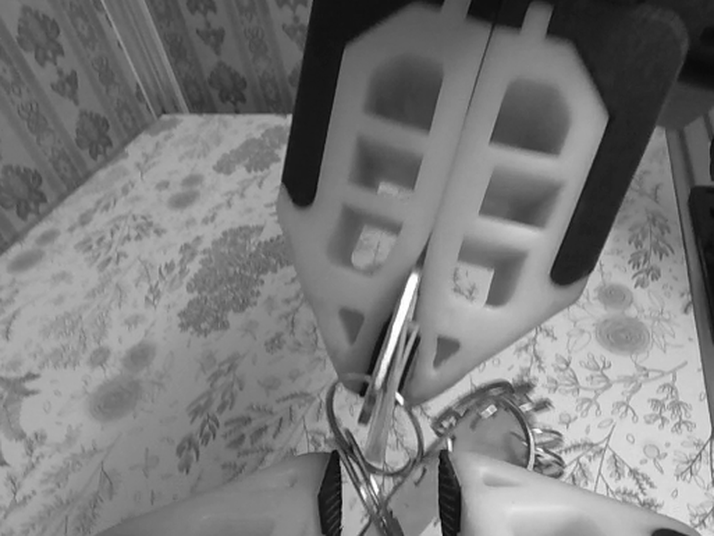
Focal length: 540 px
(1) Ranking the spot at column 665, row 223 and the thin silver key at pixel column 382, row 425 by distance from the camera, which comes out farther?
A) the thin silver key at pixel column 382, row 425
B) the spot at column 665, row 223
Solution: B) the spot at column 665, row 223
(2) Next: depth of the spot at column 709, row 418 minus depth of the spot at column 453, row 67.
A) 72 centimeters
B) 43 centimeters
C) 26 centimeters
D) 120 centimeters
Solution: C) 26 centimeters
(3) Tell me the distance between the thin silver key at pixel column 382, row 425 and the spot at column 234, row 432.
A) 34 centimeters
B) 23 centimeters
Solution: A) 34 centimeters
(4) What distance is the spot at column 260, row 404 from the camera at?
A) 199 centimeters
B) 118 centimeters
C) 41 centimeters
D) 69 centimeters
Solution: C) 41 centimeters
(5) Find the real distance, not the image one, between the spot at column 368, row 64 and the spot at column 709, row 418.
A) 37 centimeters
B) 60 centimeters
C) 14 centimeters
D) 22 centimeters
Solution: A) 37 centimeters
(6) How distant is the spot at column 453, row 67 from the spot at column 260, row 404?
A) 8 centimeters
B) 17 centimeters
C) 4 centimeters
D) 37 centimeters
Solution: D) 37 centimeters
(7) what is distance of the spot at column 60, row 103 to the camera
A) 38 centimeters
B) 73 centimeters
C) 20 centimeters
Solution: B) 73 centimeters
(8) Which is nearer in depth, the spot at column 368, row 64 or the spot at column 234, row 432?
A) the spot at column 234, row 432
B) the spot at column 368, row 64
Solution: B) the spot at column 368, row 64
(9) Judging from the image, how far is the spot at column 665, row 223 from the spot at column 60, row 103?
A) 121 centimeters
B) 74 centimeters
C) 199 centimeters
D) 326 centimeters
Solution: B) 74 centimeters
